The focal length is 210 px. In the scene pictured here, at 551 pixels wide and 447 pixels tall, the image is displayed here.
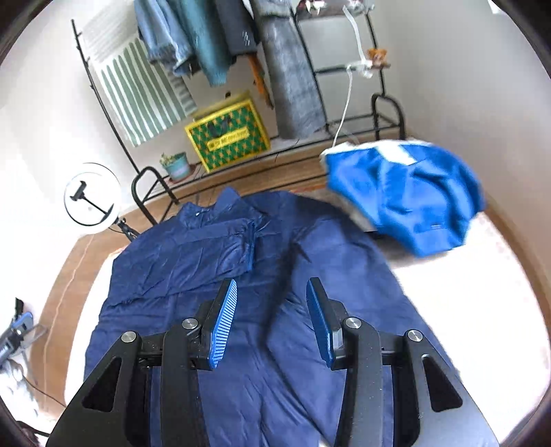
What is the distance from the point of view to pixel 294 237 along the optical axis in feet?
1.18

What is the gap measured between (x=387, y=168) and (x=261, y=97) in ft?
2.22

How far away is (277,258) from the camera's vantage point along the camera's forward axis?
35.0 cm

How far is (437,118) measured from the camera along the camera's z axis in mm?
819

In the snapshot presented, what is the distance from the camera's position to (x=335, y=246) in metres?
0.30

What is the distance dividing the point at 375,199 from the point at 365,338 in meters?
0.27

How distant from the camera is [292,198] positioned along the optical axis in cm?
43.8

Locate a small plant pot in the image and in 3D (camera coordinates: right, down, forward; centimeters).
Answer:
(177,166), at (-49.6, -32.4, 100.4)

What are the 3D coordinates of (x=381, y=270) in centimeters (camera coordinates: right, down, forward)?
(15.5, 6.0, 26.7)

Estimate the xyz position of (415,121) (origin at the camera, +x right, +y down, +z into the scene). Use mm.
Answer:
(972, -729, 1055)

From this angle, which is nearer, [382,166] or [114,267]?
[382,166]

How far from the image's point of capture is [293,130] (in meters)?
0.71

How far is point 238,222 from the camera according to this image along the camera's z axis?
1.484ft

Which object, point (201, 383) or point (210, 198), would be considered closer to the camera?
point (201, 383)

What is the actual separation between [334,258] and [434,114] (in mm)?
1248

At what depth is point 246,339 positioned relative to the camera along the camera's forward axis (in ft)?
0.83

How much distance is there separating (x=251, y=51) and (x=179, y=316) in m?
0.74
